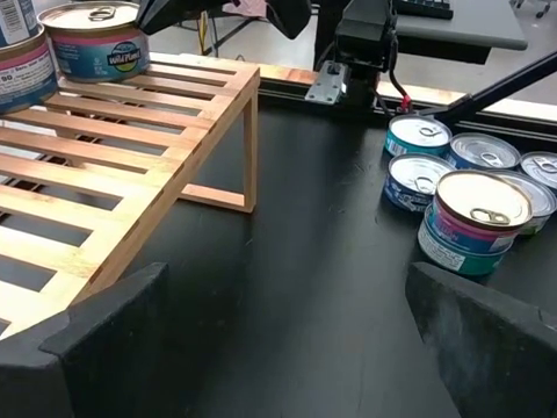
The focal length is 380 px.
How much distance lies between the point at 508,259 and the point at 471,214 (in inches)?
3.98

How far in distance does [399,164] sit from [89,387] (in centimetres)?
46.9

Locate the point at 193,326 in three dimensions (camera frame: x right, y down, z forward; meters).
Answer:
(-0.076, 0.105, 0.330)

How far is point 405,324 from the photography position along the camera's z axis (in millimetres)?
345

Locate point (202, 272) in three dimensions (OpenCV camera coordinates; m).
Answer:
(-0.077, 0.064, 0.376)

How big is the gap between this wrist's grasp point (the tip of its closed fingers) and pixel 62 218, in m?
0.14

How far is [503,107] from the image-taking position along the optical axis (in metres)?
0.68

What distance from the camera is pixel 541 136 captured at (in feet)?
1.93

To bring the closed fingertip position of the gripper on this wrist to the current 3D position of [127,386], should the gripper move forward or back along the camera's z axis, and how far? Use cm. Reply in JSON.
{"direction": "back", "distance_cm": 3.2}

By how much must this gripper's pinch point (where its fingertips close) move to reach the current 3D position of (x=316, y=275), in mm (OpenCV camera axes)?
(34, 47, 272)

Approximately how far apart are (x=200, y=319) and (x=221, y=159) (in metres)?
0.26

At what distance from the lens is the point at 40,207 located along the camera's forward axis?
0.613 feet

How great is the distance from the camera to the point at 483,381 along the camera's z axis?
0.08 metres

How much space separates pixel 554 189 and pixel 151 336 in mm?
515

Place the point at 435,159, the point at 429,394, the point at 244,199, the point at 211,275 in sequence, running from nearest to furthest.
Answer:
the point at 429,394
the point at 211,275
the point at 244,199
the point at 435,159

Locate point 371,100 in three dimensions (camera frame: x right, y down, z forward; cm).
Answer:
(15.1, -17.7, 62.4)

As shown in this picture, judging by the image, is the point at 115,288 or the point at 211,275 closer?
the point at 115,288

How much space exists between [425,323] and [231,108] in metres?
0.23

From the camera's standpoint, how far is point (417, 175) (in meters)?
0.47

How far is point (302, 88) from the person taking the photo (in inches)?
26.85

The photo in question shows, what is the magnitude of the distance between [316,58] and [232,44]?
98.96 inches

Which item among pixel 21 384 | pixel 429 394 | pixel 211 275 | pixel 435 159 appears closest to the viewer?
pixel 21 384

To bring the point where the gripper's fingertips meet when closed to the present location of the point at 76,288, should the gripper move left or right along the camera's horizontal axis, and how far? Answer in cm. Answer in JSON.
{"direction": "left", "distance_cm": 9.0}

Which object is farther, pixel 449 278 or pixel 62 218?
pixel 62 218

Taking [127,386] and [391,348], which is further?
[391,348]

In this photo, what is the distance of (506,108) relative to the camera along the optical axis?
678 millimetres

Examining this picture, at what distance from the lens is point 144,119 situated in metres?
0.26
